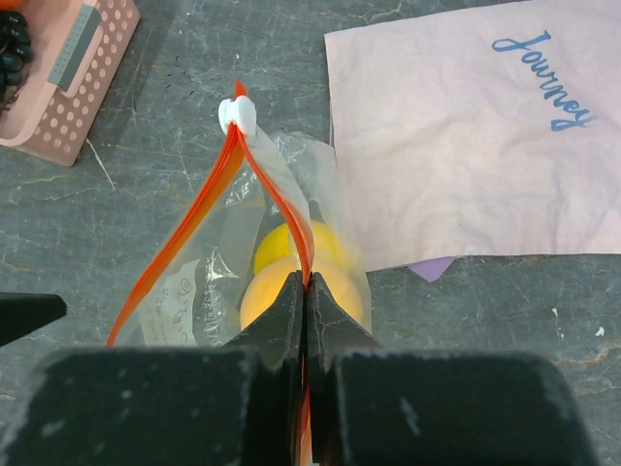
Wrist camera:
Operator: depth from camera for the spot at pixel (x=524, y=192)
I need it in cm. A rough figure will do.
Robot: Roughly 38cm.
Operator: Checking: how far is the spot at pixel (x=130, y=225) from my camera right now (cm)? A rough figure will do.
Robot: Estimated at 39cm.
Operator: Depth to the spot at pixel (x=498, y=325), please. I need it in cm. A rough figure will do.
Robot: Roughly 37cm from the viewpoint.
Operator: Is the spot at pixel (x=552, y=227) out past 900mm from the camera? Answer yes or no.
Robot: no
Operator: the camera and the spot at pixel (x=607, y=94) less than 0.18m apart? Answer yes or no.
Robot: no
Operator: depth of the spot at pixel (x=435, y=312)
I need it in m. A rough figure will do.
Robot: Looks like 0.37m.
